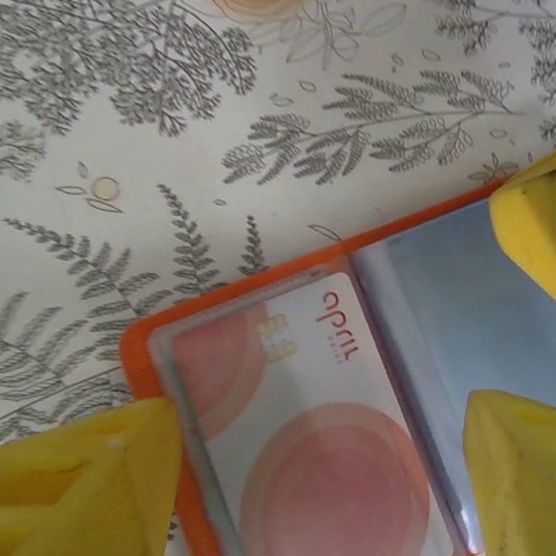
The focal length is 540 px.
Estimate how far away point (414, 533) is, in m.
0.155
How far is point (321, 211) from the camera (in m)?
0.174
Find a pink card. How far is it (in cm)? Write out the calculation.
Location: (318, 466)
Opposite edges: (219, 484), (400, 410)
Size in pixels = sqrt((400 - 219)^2 + (484 - 410)^2) = 196 px
True size: about 5.6 cm
Distance from the camera = focal length * true size / size in pixels = 540 * 5.6 / 196 = 15.4 cm
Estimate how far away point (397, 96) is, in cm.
18.8
